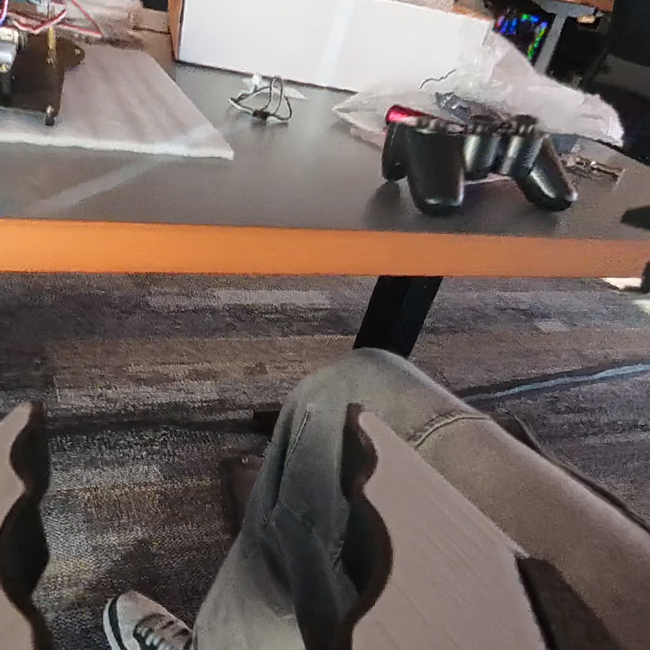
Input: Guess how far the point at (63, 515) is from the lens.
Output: 1022 mm
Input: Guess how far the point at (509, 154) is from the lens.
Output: 543 mm
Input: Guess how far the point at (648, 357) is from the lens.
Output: 2207 mm
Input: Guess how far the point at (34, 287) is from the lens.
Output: 1641 mm
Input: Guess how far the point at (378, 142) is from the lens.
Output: 639 mm
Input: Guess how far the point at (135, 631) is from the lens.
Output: 791 mm
